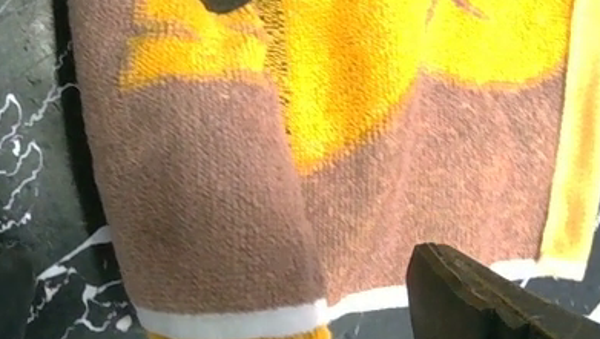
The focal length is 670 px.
Question: Depth of the surface at x=178, y=319 from the viewer in m?
Answer: 0.151 meters.

Question: What is the depth value of the surface at x=112, y=275 in m?
Answer: 0.183 meters.

Question: Work out how far the surface at x=138, y=207 is from the camera's viewpoint. (in m)
Answer: 0.152 meters.

Question: If you measured from the camera, how much farther would the surface at x=83, y=166 be than the surface at x=154, y=37 in m?
Answer: 0.026 meters.

Question: the camera and the surface at x=381, y=284 less than 0.1 meters apart? Yes or no?
Answer: No.

Question: Distance of the surface at x=146, y=97 from the lens in m?
Answer: 0.149 meters.

